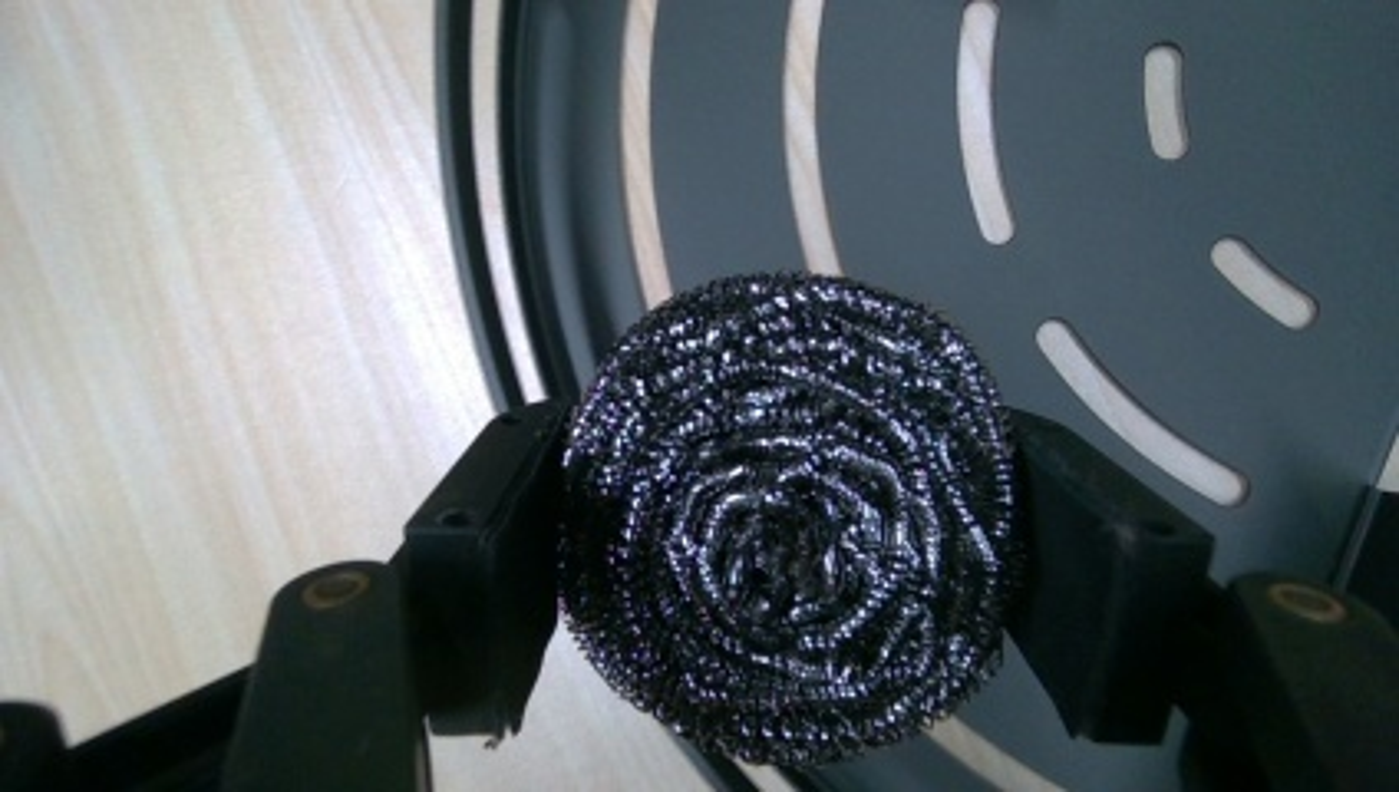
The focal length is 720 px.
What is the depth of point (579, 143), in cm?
17.6
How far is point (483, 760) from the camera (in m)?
0.183
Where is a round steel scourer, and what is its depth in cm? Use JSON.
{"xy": [790, 565], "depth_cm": 6.9}
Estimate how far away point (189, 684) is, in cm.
19.5
